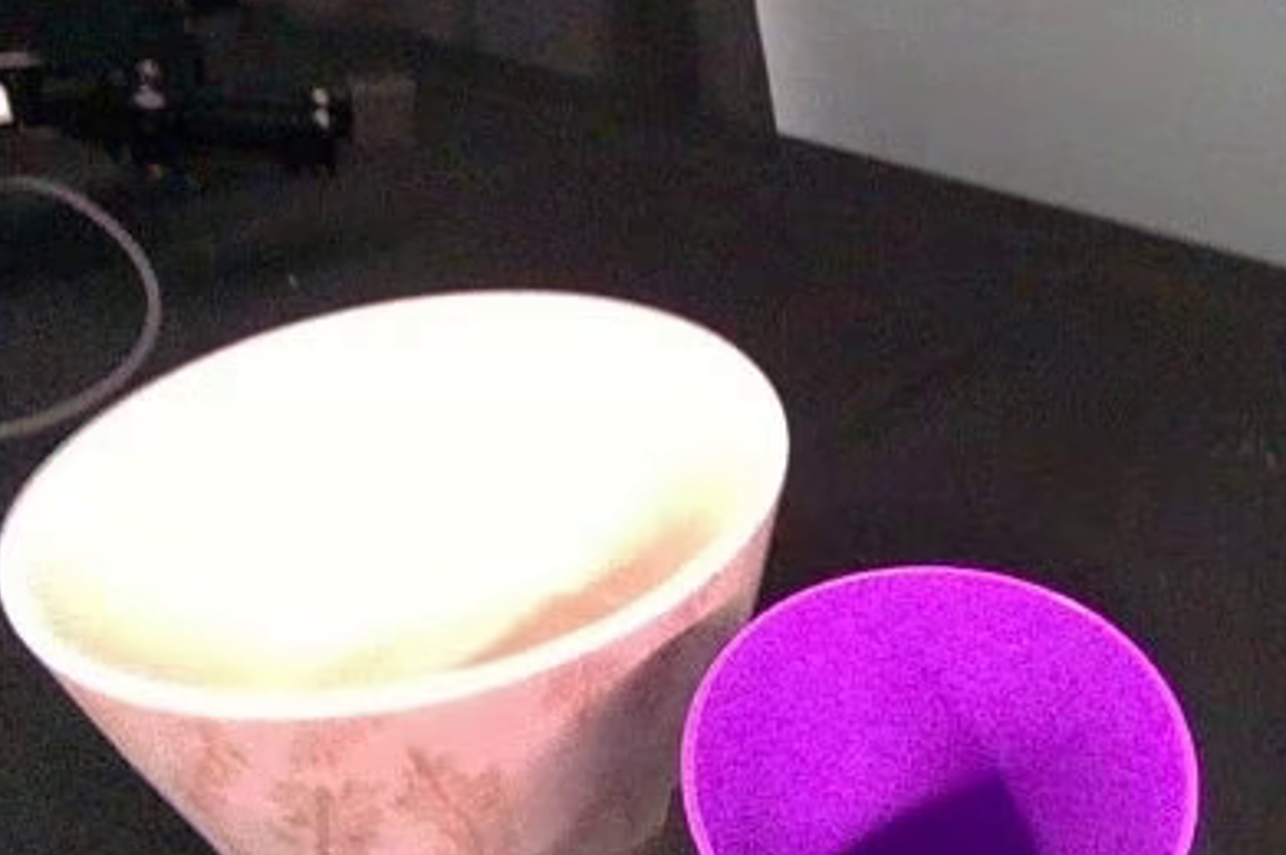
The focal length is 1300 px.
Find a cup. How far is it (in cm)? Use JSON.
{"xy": [942, 761], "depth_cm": 16.6}
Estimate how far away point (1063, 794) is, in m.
0.161
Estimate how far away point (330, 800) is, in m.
0.184
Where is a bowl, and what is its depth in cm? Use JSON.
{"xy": [386, 550], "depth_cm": 29.1}
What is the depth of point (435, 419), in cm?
29.2
